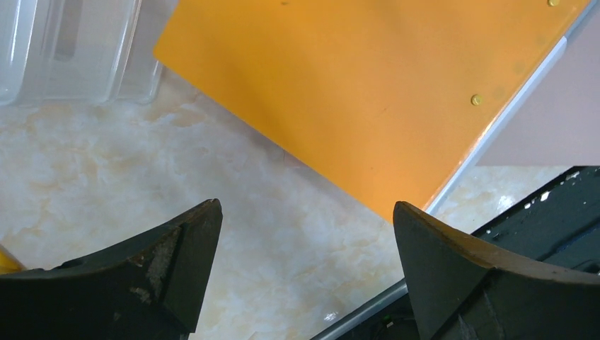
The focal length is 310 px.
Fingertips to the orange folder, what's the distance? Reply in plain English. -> Around 12.9 centimeters to the orange folder.
